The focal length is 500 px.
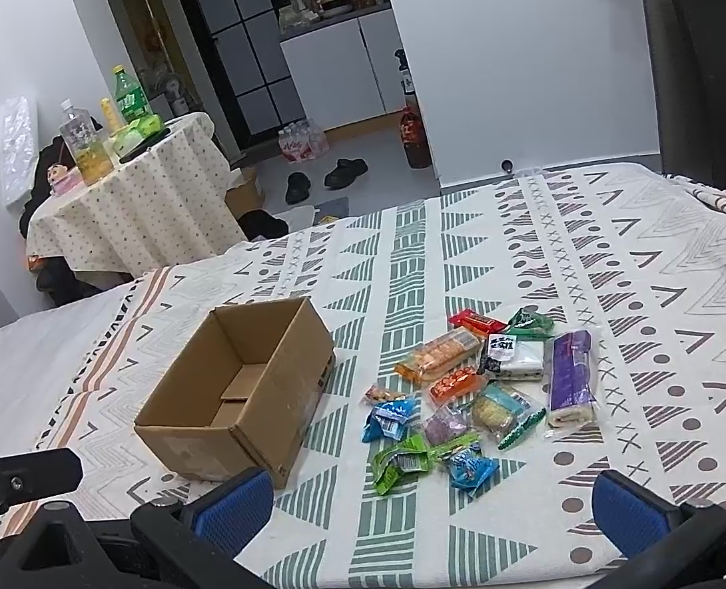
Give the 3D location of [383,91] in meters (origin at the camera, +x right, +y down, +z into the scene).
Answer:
(0.097, -1.237, 2.846)

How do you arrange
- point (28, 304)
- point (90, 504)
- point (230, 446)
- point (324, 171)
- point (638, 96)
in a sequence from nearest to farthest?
point (230, 446)
point (90, 504)
point (638, 96)
point (28, 304)
point (324, 171)

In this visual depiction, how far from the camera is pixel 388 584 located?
0.353 metres

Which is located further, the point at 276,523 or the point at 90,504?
the point at 90,504

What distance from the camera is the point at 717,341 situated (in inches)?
16.71

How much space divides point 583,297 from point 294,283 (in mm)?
479

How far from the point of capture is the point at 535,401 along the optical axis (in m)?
0.460

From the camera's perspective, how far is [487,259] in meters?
0.699

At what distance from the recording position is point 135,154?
1110 millimetres

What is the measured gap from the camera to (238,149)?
3698 mm

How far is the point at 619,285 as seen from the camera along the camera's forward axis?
0.556 m

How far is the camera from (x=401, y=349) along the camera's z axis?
1.987 ft

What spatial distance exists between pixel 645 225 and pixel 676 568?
2.237 feet

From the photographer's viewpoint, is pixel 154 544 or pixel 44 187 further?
pixel 44 187

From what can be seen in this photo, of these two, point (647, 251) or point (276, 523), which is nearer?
point (276, 523)

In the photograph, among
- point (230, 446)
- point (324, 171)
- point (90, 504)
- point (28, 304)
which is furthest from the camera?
point (324, 171)

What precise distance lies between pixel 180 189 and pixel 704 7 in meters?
1.221

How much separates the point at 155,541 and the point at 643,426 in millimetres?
431

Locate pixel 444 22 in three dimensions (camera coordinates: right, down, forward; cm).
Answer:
(24.5, -93.9, 150.6)

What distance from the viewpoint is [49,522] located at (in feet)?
0.244

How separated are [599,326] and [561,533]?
26.1 centimetres

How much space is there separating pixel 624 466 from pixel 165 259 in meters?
1.153

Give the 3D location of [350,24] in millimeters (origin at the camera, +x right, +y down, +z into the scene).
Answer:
(-122, -1585, 2612)
